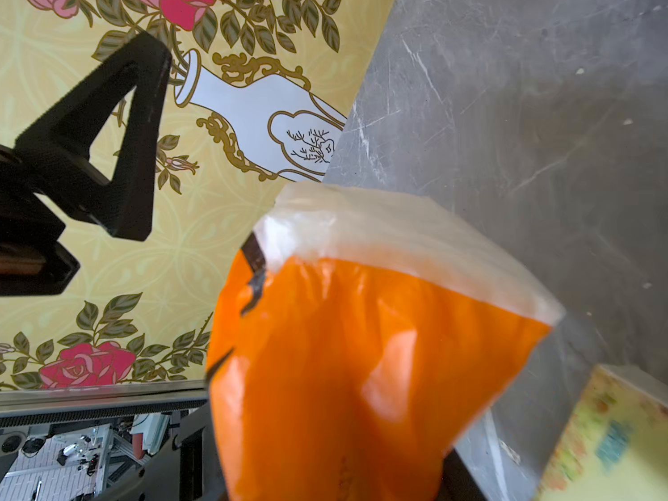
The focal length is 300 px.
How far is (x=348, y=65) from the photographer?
45.0 centimetres

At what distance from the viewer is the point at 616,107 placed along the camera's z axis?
0.177 m

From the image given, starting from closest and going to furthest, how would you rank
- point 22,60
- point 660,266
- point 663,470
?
point 663,470 → point 660,266 → point 22,60

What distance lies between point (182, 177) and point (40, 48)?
0.172 meters

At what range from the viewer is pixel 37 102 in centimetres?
33.7

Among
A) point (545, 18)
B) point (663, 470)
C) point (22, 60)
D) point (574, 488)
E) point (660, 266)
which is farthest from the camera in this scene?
point (22, 60)

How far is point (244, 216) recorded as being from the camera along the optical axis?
478 millimetres

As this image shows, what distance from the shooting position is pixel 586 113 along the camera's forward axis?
0.620ft

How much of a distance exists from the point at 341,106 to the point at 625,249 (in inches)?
15.86

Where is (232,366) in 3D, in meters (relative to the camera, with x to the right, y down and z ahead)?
(-0.021, 0.022, 0.064)

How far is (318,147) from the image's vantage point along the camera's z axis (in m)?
0.483

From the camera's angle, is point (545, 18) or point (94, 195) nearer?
point (94, 195)

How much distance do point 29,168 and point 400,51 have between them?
0.359m

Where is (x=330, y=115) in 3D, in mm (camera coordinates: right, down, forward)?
(-4, -198, 470)

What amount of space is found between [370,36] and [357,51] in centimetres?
2.9

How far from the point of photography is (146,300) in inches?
18.23

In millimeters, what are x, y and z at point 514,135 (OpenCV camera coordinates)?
(140, -83, 225)

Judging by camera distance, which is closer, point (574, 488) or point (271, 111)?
point (574, 488)

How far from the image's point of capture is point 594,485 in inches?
4.71

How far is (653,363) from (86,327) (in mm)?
593

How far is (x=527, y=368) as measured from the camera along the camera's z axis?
0.625 ft

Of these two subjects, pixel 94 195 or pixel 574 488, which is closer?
pixel 574 488

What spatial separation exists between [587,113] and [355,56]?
0.348 m
